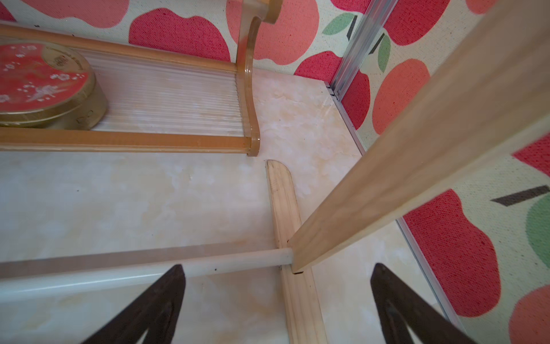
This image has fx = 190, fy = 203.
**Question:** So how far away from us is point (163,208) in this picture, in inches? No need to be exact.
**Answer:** 8 inches

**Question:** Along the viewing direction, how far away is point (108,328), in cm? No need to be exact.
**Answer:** 6 centimeters

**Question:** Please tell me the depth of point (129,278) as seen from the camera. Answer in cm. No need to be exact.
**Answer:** 14 centimeters

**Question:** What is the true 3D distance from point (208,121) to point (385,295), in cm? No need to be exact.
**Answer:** 27 centimeters

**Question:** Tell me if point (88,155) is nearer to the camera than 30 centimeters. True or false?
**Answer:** true

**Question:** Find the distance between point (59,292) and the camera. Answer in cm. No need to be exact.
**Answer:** 13 centimeters

